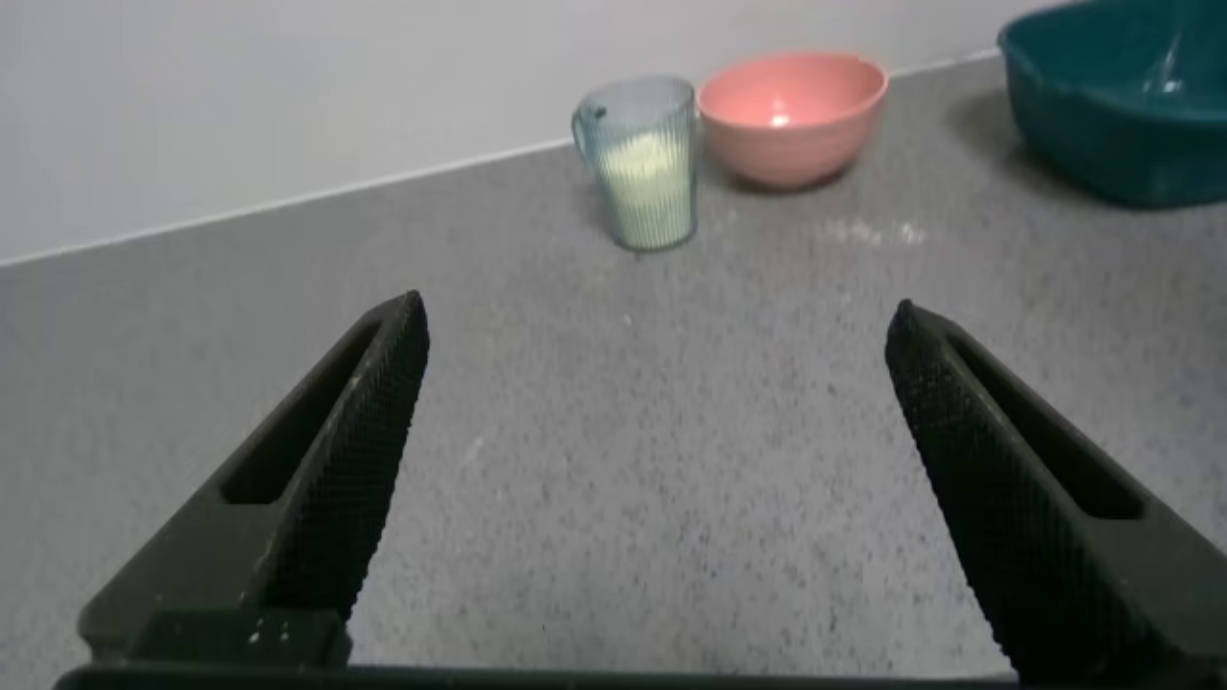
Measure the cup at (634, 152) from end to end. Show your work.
True size: about 13.0 cm
Endpoints: (634, 79), (634, 250)
Size in pixels = 250 - 79 = 171 px
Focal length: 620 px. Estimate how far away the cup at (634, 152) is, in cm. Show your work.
Depth = focal length * true size / size in pixels = 620 * 13.0 / 171 = 47.1 cm
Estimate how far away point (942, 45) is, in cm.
63.6
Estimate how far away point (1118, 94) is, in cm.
50.7
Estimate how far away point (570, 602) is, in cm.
29.3
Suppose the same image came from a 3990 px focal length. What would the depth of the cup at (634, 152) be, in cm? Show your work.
Depth = focal length * true size / size in pixels = 3990 * 13.0 / 171 = 303.3 cm
